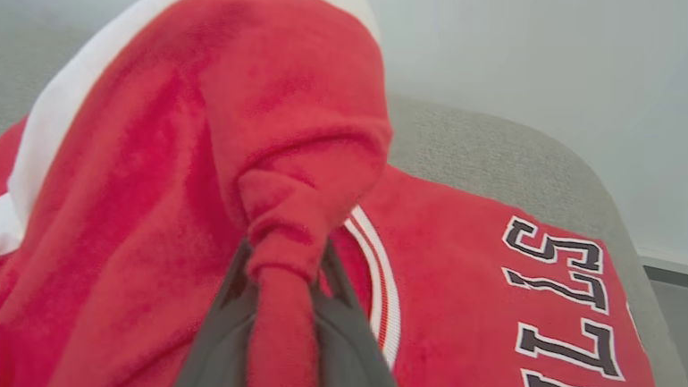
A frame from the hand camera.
[request] which is nearer, the red jersey at pixel (x=532, y=340) or the surface at (x=524, y=154)
[reply] the red jersey at pixel (x=532, y=340)
[request] which is nearer, the surface at (x=528, y=291) or the surface at (x=423, y=92)
[reply] the surface at (x=528, y=291)
[request] which is nearer, the surface at (x=616, y=309) or the surface at (x=466, y=298)
[reply] the surface at (x=466, y=298)
[request] which is nearer, the surface at (x=43, y=72) or the surface at (x=639, y=386)
[reply] the surface at (x=639, y=386)
[request] How long would a straight line from the surface at (x=524, y=154) to the red jersey at pixel (x=532, y=340) be? A rough figure will do.
[reply] 18 centimeters
[request] Q: distance between the surface at (x=639, y=386) and the surface at (x=616, y=309)? A rough figure will do.
[reply] 4 centimeters
